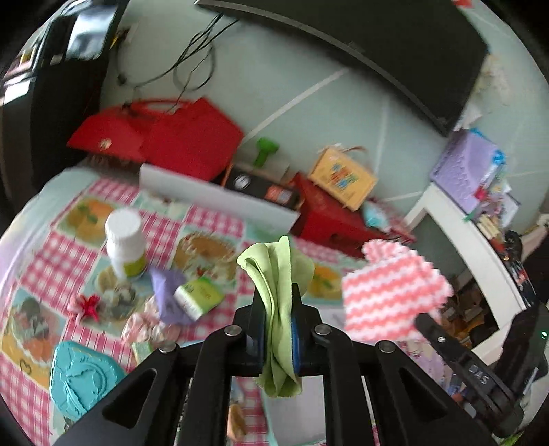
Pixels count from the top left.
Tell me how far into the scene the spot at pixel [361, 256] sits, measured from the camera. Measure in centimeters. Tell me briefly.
64.8 centimetres.
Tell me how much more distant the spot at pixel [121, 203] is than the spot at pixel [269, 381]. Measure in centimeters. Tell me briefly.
About 25.7 centimetres.
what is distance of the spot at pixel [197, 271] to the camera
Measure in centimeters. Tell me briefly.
Somewhere near 32.7 centimetres.
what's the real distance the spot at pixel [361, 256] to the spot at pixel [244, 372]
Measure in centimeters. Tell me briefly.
Around 65.8 centimetres, point to point.
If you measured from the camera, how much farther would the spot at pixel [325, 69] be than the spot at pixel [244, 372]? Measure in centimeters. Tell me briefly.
44.7 centimetres, approximately.
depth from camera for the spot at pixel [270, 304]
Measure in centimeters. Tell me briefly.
9.8 centimetres or so.
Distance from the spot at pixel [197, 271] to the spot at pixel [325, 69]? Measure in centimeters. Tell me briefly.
About 69.0 centimetres.
